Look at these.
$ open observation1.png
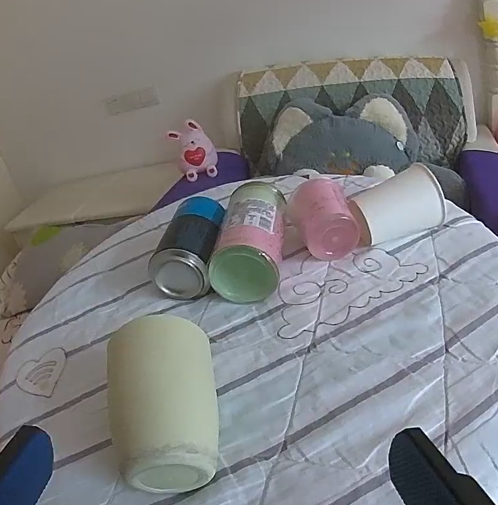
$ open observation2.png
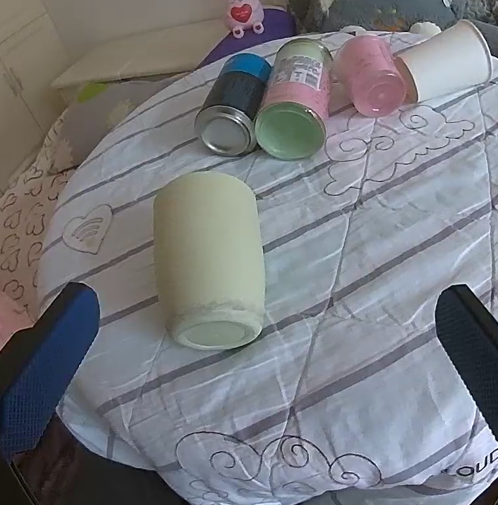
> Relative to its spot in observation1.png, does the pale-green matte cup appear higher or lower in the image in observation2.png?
higher
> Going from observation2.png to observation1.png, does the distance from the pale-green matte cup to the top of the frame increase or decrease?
increase
